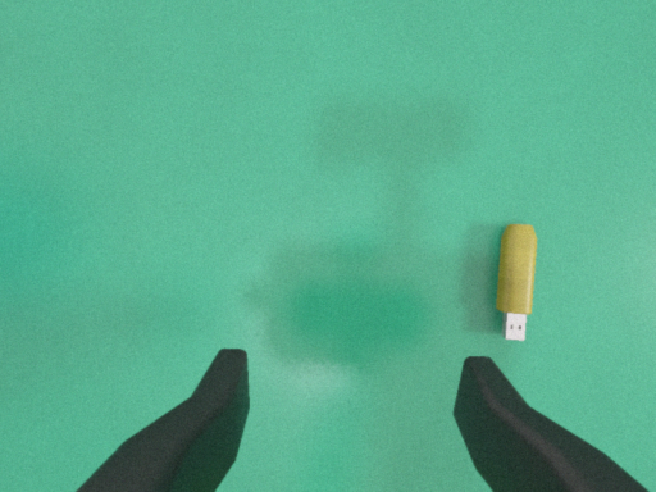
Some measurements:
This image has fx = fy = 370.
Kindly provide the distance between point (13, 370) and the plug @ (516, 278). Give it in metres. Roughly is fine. 0.25 metres.
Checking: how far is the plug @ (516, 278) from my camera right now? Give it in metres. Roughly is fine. 0.16 metres.
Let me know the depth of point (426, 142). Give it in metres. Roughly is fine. 0.17 metres.
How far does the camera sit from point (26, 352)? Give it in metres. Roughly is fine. 0.19 metres.
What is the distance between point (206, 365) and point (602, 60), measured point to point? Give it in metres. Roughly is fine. 0.24 metres.
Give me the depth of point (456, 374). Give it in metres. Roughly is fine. 0.17 metres.
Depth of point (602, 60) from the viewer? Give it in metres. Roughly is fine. 0.17 metres.
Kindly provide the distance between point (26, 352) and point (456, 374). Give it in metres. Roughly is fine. 0.22 metres.
